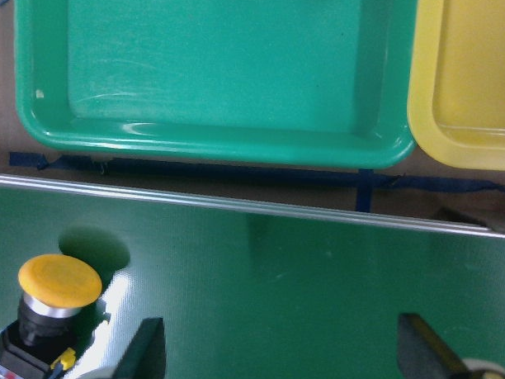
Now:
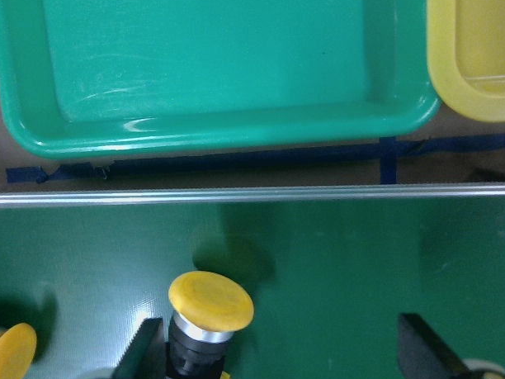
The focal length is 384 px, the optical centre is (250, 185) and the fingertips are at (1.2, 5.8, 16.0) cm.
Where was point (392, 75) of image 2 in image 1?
[376, 114]
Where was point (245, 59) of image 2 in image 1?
[246, 82]
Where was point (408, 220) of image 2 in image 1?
[383, 245]
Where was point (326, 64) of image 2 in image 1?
[318, 96]
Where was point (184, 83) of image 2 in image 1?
[187, 96]
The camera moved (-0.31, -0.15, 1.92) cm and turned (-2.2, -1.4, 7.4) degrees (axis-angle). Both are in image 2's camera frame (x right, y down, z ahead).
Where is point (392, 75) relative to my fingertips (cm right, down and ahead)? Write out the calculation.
Match in image 1: (376, 114)
Lens distortion: small
Corrected for the turn = (376, 114) rotated by (2.2, 1.4, -7.4) degrees = (376, 81)
Disparity in x = 376 - 392 = -16 px
Pixels from centre = 376 - 250 = 126 px
Depth = (focal length * move right - pixels from centre * move ahead) / disparity = (384 * (-0.31) - 126 * 1.92) / (-16) = (-119.04 - 241.92) / (-16) = -360.96 / (-16) = 22.6 cm
Right of the camera = (x - centre x) * depth / focal length = (392 - 250) * 22.6 / 384 = 8.4 cm
Down from the camera = (y - centre y) * depth / focal length = (75 - 185) * 22.6 / 384 = -6.5 cm
Offset = (right, down, depth) - fingertips = (8.4, -6.5, 22.6) - (1.2, 5.8, 16.0) = (7.2, -12.3, 6.6) cm
Would the fingertips close on that exact spot? no
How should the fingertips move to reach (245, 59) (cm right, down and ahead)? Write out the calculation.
Match in image 1: (246, 82)
Lens distortion: small
Corrected for the turn = (246, 82) rotated by (2.2, 1.4, -7.4) degrees = (241, 67)
Disparity in y = 67 - 59 = 8 px, too small to triangulate
Estimated depth ~ 23.2 cm
Right of the camera = (x - centre x) * depth / focal length = (245 - 250) * 23.2 / 384 = -0.3 cm
Down from the camera = (y - centre y) * depth / focal length = (59 - 185) * 23.2 / 384 = -7.6 cm
Offset = (right, down, depth) - fingertips = (-0.3, -7.6, 23.2) - (1.2, 5.8, 16.0) = (-1.5, -13.4, 7.2) cm
Would the fingertips close on that exact spot? no
